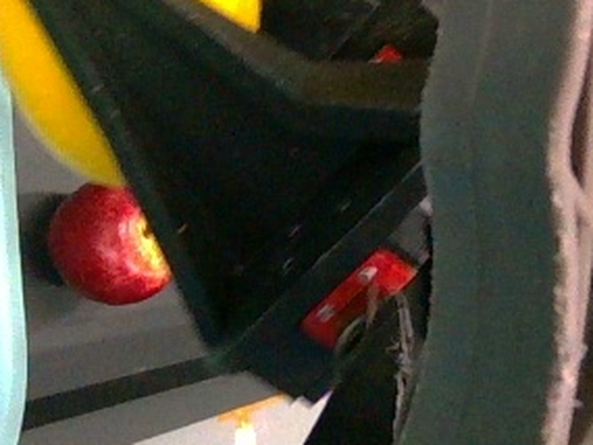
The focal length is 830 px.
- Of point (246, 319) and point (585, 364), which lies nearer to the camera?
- Point (585, 364) is the nearer one.
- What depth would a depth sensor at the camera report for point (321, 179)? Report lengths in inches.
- Around 5.1 in.
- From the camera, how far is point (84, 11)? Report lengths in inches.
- I'd estimate 5.3 in.
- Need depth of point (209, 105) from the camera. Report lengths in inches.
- Maybe 5.1 in.
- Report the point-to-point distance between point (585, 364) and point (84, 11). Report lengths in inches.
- My estimate is 3.9 in.
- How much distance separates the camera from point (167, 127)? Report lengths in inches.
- 5.3 in, roughly.
